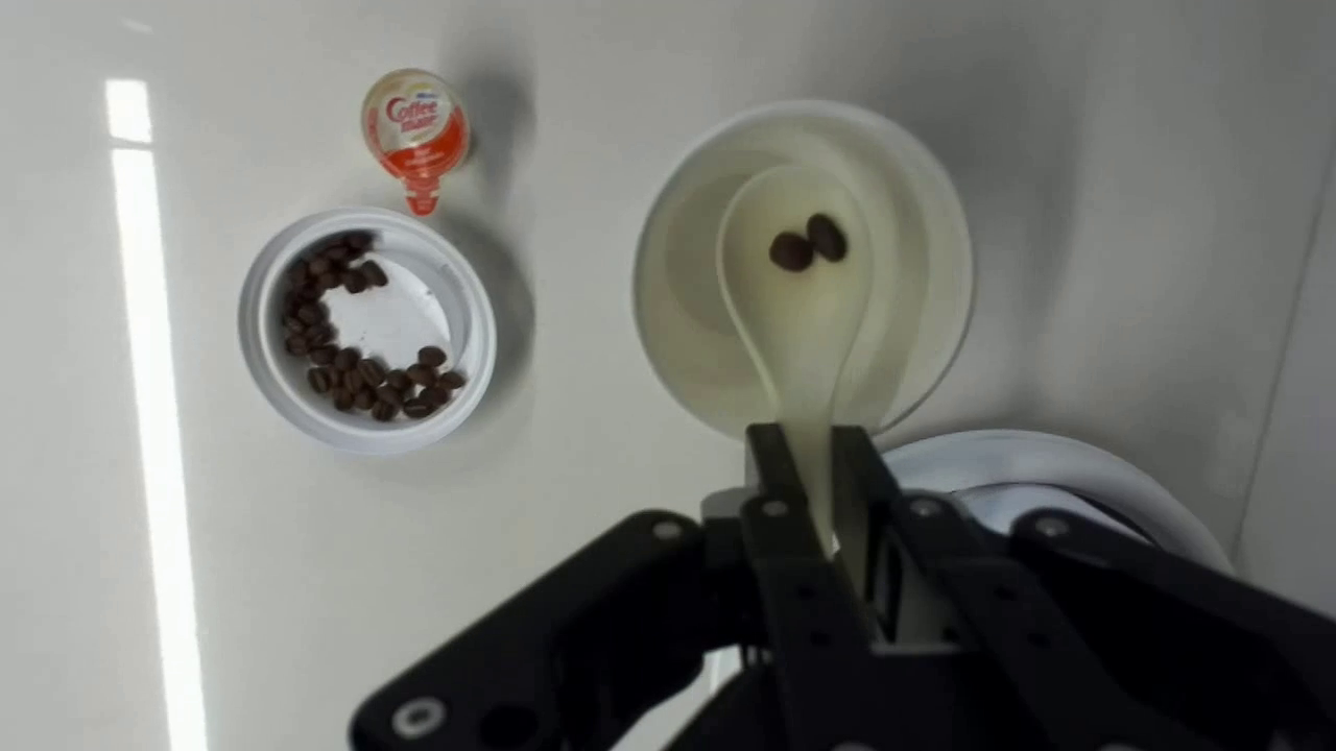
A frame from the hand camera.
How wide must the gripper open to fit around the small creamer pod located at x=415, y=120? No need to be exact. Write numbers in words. three centimetres
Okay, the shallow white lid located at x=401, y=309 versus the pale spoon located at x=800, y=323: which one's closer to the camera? the pale spoon
